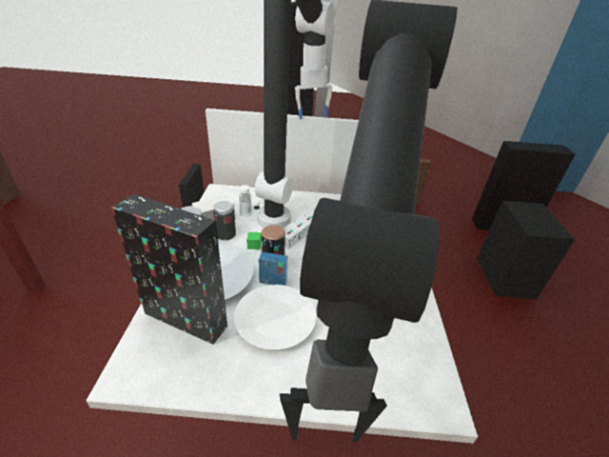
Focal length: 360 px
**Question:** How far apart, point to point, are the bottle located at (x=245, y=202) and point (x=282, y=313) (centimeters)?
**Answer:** ~44.5 cm

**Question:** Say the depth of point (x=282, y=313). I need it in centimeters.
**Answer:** ~88.9 cm

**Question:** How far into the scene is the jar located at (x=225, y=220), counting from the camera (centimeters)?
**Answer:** ~106.3 cm

